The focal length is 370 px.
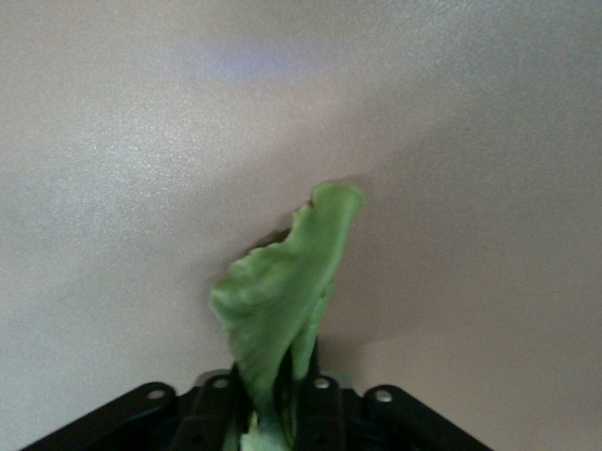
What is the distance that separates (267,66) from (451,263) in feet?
0.324

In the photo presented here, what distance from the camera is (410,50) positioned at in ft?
0.375

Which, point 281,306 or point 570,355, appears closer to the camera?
point 281,306

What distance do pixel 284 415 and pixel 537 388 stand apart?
4.74 inches

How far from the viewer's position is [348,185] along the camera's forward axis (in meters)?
0.129

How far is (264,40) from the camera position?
11.3 cm

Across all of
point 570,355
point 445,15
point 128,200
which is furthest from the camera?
point 570,355

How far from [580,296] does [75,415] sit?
230 millimetres

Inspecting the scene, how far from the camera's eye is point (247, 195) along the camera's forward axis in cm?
13.2

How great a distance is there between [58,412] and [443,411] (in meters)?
0.181

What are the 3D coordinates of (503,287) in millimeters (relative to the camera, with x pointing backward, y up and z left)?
(-146, -24, -80)

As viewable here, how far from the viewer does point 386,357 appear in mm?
158

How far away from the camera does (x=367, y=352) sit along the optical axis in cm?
15.7

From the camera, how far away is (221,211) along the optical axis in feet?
0.438

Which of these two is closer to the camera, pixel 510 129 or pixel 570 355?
pixel 510 129

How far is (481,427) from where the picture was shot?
17.5cm

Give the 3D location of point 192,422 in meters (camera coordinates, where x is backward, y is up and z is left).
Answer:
(-0.094, -0.050, 0.029)

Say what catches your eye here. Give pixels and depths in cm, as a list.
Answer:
- lettuce (282, 301): 12.6 cm
